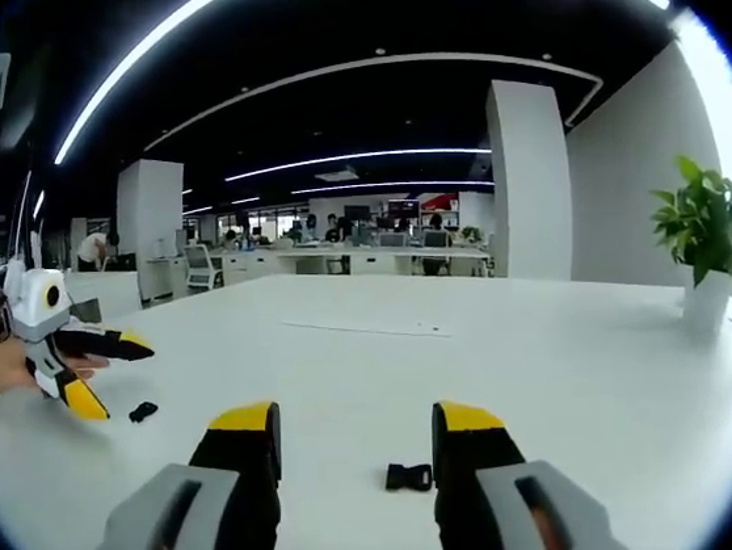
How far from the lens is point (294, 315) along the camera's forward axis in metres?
0.56

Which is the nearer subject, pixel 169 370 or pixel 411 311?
pixel 169 370

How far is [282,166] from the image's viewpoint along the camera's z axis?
4.57 metres

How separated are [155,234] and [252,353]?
205.44 inches

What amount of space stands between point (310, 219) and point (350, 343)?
4.46 metres

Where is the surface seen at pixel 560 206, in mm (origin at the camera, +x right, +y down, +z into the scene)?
(1977, -713, 2251)

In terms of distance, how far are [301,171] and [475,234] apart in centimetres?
317.4

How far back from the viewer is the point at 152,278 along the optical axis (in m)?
3.87

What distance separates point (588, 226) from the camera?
7.344ft

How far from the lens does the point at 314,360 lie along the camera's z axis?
0.34 meters

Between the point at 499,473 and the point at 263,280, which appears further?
the point at 263,280

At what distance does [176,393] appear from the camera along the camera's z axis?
9.00 inches

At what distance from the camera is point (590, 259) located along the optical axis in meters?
2.23

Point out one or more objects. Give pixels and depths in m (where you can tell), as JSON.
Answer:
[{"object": "plant", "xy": [707, 225]}, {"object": "white pillar", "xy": [528, 184], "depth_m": 2.313}]

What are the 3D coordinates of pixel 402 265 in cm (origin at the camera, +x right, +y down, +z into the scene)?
(36.3, -9.4, 278.1)

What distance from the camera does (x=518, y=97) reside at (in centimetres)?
213.9

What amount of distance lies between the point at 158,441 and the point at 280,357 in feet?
0.68

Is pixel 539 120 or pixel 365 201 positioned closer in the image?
pixel 539 120
